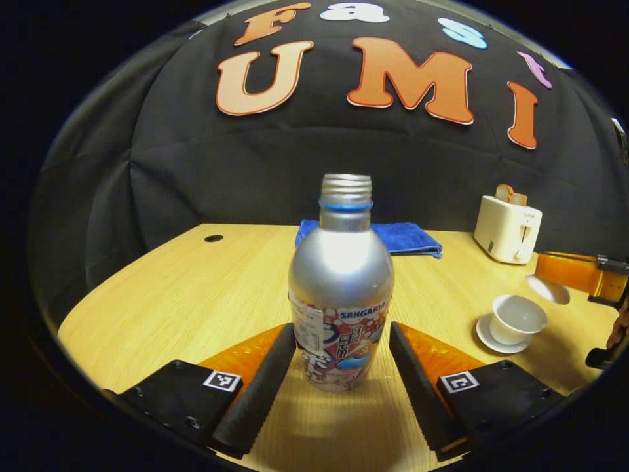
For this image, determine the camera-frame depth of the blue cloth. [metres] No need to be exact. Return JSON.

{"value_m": 0.43}

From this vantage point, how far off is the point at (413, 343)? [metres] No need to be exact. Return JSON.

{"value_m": 0.10}

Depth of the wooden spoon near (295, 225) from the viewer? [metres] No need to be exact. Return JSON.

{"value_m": null}

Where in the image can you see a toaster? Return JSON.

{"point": [507, 228]}

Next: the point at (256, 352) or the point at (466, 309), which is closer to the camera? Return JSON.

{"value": "point at (256, 352)"}

